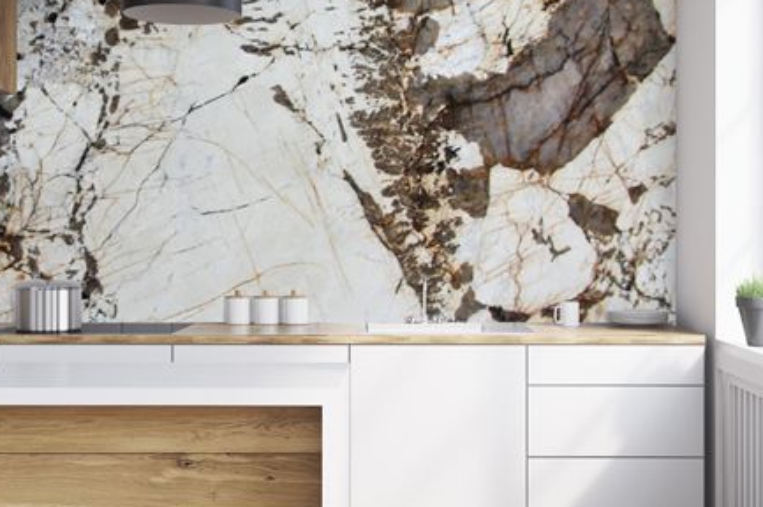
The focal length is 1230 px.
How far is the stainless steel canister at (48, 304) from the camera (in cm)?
460.2
